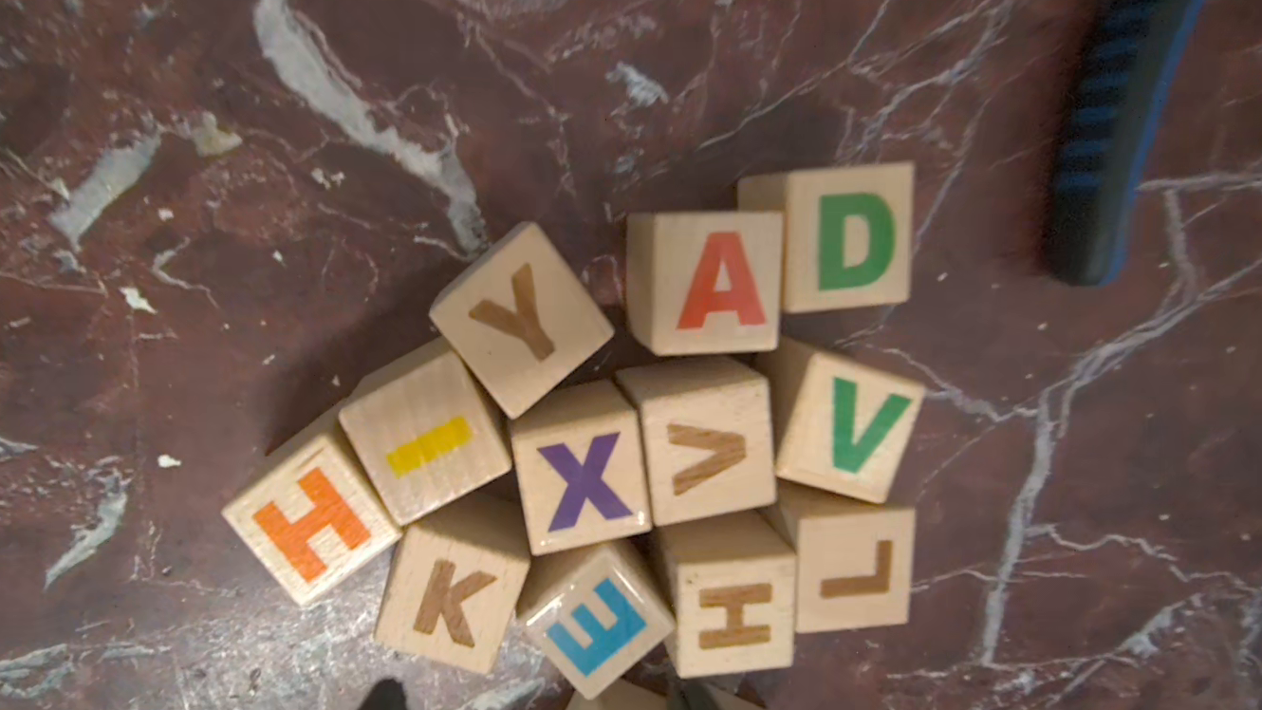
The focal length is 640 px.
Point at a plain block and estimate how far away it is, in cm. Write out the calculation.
Position in the image: (523, 320)
Endpoints: (474, 262), (567, 374)
Apparent size = sqrt((567 - 474)^2 + (374 - 262)^2) = 146 px
Actual size: about 3.1 cm
Depth = focal length * actual size / apparent size = 640 * 3.1 / 146 = 13.6 cm
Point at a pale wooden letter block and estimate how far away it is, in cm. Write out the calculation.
Position in the image: (459, 561)
Endpoints: (394, 559), (518, 594)
Apparent size = sqrt((518 - 394)^2 + (594 - 559)^2) = 129 px
Actual size: about 3.0 cm
Depth = focal length * actual size / apparent size = 640 * 3.0 / 129 = 14.9 cm
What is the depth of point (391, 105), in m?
0.160
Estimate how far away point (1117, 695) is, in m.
0.212
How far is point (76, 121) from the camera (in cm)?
15.4
